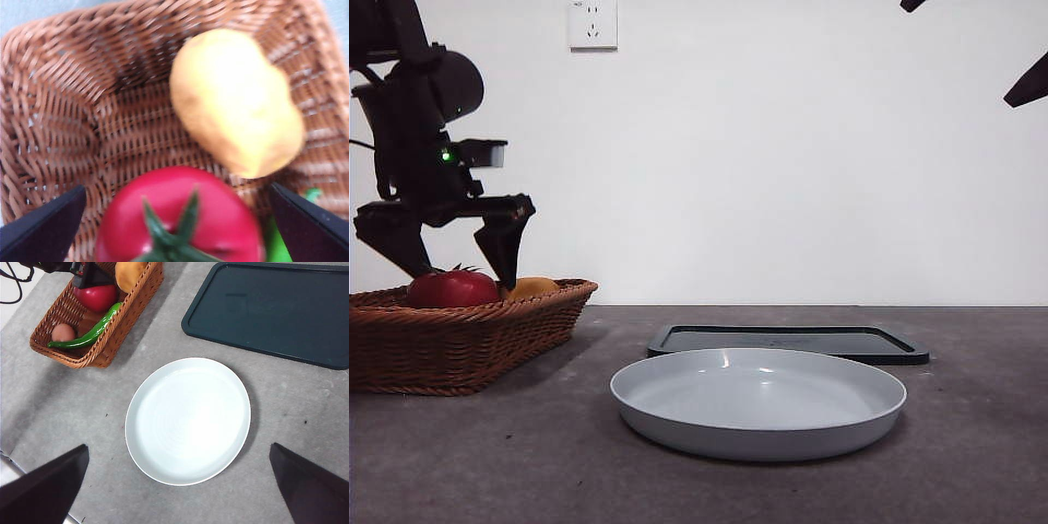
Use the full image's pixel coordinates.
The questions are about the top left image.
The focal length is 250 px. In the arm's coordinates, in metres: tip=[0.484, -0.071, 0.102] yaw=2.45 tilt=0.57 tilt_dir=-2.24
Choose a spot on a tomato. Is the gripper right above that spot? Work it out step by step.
Tomato: at (178, 218)
Spot straight below the gripper: (180, 190)
Gap right in the picture ≈ -0.001 m
Gap up in the picture ≈ -0.013 m
Picture right, in the arm's axes = (cos(yaw), sin(yaw)) = (cos(2.45), sin(2.45)) = (-0.770, 0.638)
Picture up, in the arm's axes = (-sin(yaw), cos(yaw)) = (-0.638, -0.770)
Move = gap right × picture right + gap up × picture up = -0.001 × (-0.770, 0.638) + (-0.013) × (-0.638, -0.770) = (0.009, 0.009) m
New position = tip + move = (0.484, -0.071) + (0.009, 0.009) = (0.493, -0.062) m
Length of the move = √(0.009² + 0.009²) = 0.013 m
Lined up (within 0.02 m)? 0.013 < 0.02, so yes
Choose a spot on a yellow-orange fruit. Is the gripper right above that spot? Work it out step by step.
Yellow-orange fruit: at (235, 98)
Spot straight below the gripper: (180, 190)
Gap right in the picture ≈ 0.030 m
Gap up in the picture ≈ 0.048 m
Picture right, in the arm's axes = (cos(yaw), sin(yaw)) = (cos(2.45), sin(2.45)) = (-0.770, 0.638)
Picture up, in the arm's axes = (-sin(yaw), cos(yaw)) = (-0.638, -0.770)
Move = gap right × picture right + gap up × picture up = 0.030 × (-0.770, 0.638) + 0.048 × (-0.638, -0.770) = (-0.054, -0.018) m
New position = tip + move = (0.484, -0.071) + (-0.054, -0.018) = (0.430, -0.089) m
Length of the move = √((-0.054)² + (-0.018)²) = 0.057 m
Lined up (within 0.02 m)? 0.057 ≥ 0.02, so no
